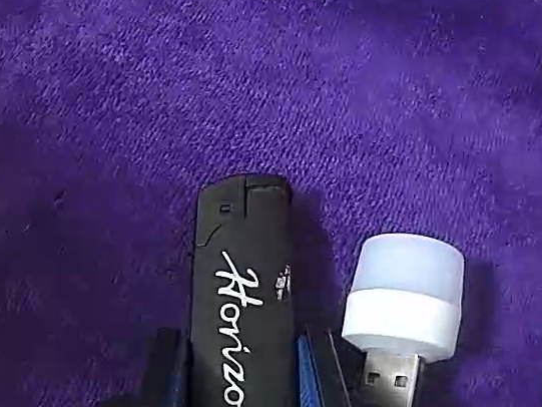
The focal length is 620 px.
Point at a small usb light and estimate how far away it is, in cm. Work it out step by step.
Pixel: (398, 302)
Edge pixels: (346, 310), (457, 334)
Size in pixels = sqrt((457 - 346)^2 + (334 - 310)^2) = 114 px
True size ≈ 2.2 cm
Depth = focal length * true size / size in pixels = 620 * 2.2 / 114 = 12.0 cm
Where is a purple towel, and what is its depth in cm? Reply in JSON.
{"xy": [180, 11], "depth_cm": 16.5}
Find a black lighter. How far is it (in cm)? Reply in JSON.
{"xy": [242, 352], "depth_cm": 11.5}
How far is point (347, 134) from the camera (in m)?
0.15
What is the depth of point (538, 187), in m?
0.14
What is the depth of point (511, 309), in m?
0.13
